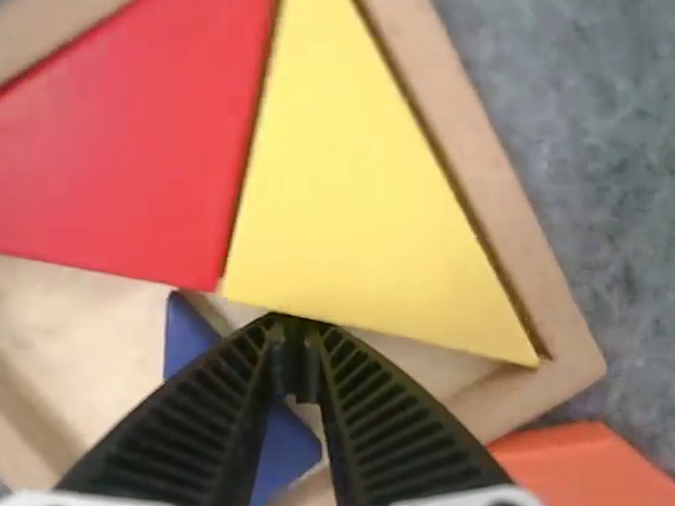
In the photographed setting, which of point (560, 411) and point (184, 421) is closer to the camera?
point (184, 421)

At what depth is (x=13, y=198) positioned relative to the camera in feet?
0.331

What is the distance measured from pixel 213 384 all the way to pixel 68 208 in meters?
0.042

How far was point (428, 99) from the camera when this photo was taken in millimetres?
102

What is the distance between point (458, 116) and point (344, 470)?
0.064m

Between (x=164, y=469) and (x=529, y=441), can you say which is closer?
(x=164, y=469)

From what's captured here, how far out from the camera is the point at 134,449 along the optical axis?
8.4cm

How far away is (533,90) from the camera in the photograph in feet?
0.375

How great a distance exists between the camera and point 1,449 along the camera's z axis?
0.380ft

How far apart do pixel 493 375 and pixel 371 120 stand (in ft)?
0.218

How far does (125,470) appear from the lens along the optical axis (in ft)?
0.263

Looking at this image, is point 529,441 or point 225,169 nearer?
point 225,169

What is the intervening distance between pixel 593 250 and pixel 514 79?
0.042 meters

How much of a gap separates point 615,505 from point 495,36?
0.111 m

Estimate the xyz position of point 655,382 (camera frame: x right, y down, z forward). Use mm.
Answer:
(77, 31, 137)

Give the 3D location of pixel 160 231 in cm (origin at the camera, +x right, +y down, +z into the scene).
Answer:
(-3.3, -0.4, 10.6)

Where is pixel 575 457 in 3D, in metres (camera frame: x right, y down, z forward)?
(0.054, 0.046, 0.129)

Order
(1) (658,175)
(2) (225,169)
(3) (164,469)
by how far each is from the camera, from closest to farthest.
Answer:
(3) (164,469) → (2) (225,169) → (1) (658,175)

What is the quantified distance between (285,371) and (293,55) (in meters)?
0.061

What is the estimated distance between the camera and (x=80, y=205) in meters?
0.103

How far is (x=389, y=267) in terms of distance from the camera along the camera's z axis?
0.373 feet

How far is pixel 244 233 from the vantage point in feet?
0.352

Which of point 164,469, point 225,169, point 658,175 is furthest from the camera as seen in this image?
point 658,175
